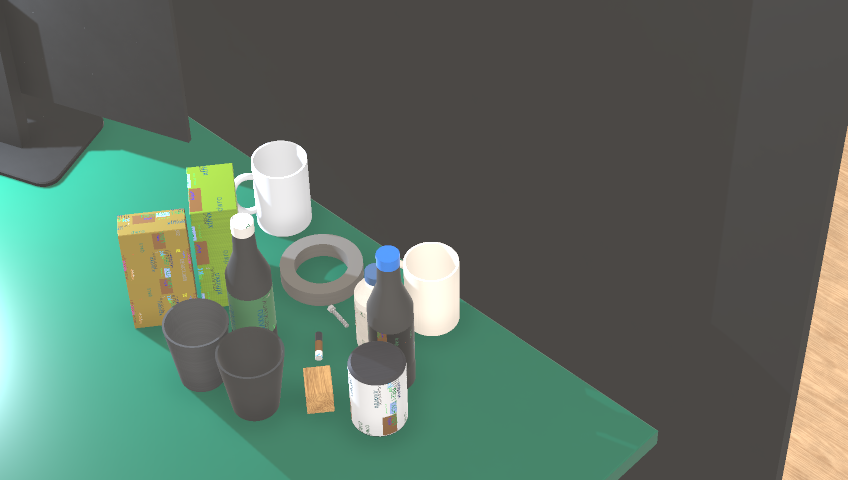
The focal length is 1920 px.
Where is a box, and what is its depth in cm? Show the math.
Location: (156, 263)
Opposite edges: (125, 272), (192, 262)
Apparent size = sqrt((192 - 125)^2 + (272 - 262)^2) = 68 px
Real size: about 8.9 cm
Depth = focal length * real size / apparent size = 1920 * 8.9 / 68 = 251.3 cm
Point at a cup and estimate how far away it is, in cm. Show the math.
Location: (252, 371)
Opposite edges: (250, 327), (250, 420)
Apparent size = 420 - 327 = 93 px
Real size: about 12.1 cm
Depth = focal length * real size / apparent size = 1920 * 12.1 / 93 = 249.8 cm
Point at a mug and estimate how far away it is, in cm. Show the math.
Location: (279, 188)
Opposite edges: (268, 142), (276, 235)
Apparent size = sqrt((276 - 268)^2 + (235 - 142)^2) = 93 px
Real size: about 13.2 cm
Depth = focal length * real size / apparent size = 1920 * 13.2 / 93 = 272.5 cm
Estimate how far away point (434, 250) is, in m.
2.58
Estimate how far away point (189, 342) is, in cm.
254.9
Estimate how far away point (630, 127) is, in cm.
269.8
